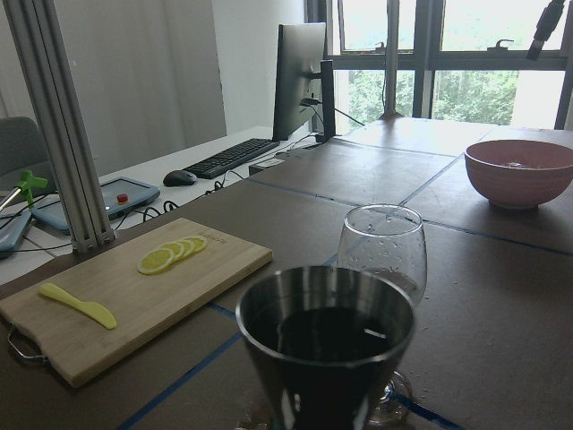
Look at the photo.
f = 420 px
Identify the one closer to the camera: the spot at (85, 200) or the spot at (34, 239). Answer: The spot at (85, 200)
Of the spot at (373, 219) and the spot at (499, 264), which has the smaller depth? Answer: The spot at (373, 219)
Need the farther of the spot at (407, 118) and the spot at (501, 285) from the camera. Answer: The spot at (407, 118)
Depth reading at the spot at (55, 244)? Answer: 1.016m
